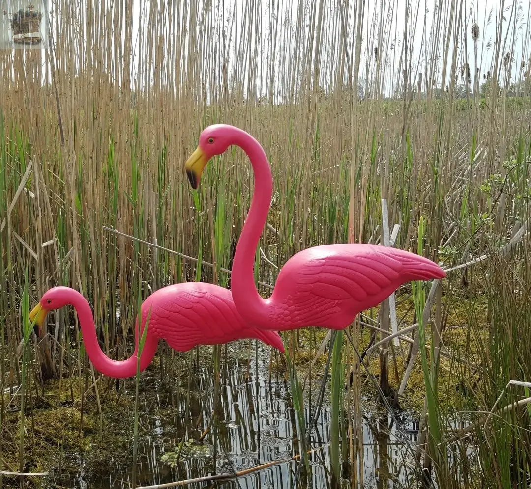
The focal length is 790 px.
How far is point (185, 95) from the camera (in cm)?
241.4
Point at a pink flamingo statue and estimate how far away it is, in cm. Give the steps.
Position in the image: (310, 268)
Edges: (187, 162), (371, 306)
Size in the image = √((371 - 187)² + (306 - 162)²) = 234 px
True size ≈ 49.0 cm
Depth = focal length · true size / size in the image = 790 · 49.0 / 234 = 165.4 cm
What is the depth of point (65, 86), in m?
2.027
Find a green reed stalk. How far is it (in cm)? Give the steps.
Position in the image: (337, 405)
Edges: (336, 480), (339, 331)
Size in the image = √((339 - 336)² + (480 - 331)²) = 149 px
True size ≈ 34.6 cm
Depth = focal length · true size / size in the image = 790 · 34.6 / 149 = 183.4 cm
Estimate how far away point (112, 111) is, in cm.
220.2
